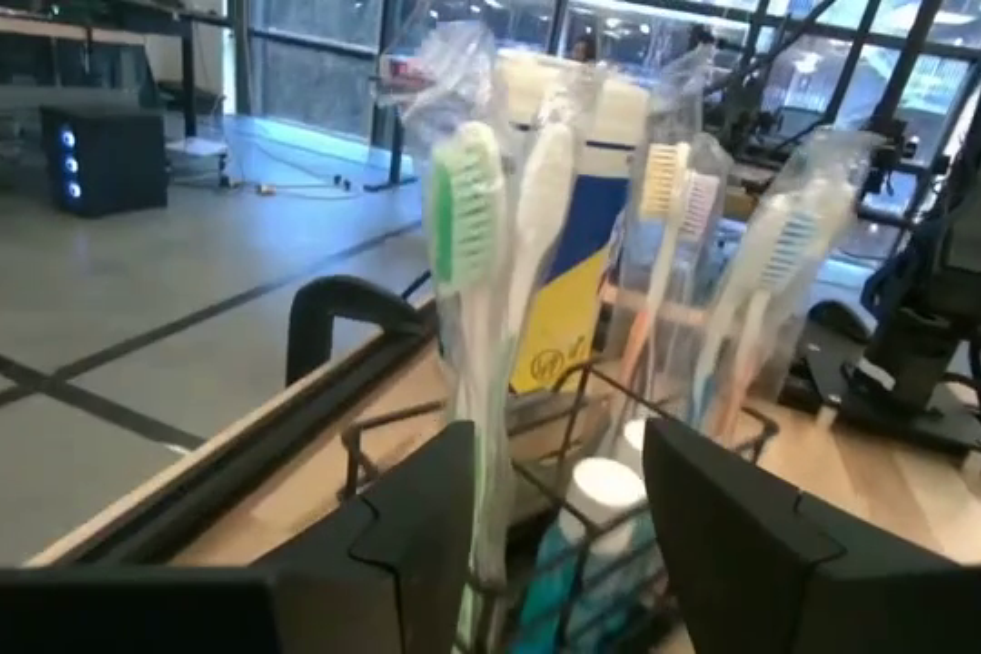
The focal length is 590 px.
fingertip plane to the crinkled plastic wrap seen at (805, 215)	2.7 in
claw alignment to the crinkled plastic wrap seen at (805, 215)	2.8 in right; 1.2 in up
